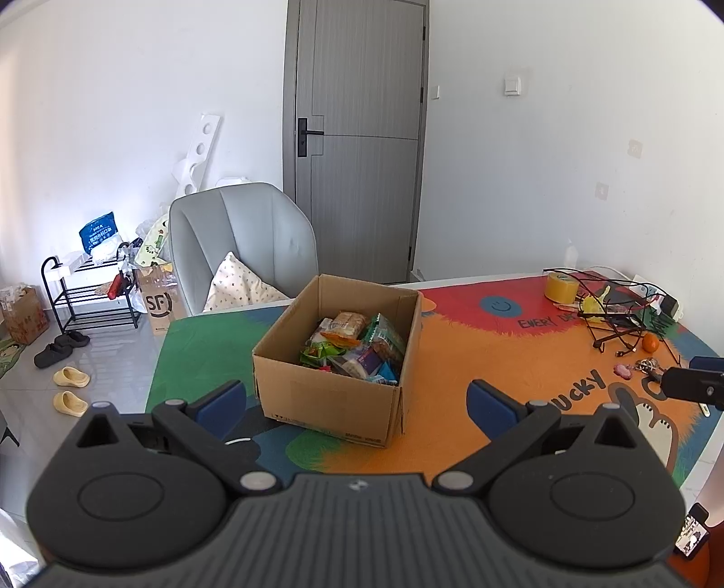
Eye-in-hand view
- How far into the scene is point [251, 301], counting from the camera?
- 957 millimetres
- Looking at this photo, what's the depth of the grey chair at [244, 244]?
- 982 millimetres
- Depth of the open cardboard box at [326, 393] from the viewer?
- 325 millimetres
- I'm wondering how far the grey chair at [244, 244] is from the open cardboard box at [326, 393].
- 777 millimetres
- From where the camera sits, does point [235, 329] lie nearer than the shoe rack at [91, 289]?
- Yes
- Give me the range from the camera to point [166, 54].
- 1267 millimetres
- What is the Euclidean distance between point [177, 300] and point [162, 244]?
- 315 millimetres
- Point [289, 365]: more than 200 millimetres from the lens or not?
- Yes
